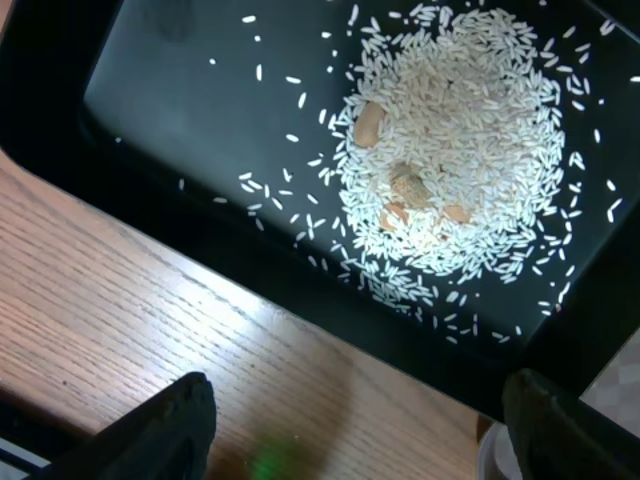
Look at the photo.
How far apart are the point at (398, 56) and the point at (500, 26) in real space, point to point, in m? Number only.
0.047
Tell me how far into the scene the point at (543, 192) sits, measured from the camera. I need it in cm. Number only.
19.9
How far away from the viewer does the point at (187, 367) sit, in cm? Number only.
24.0
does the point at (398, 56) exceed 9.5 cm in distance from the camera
Yes
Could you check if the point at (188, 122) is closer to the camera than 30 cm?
Yes
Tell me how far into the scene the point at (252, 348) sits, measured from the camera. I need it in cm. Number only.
23.5
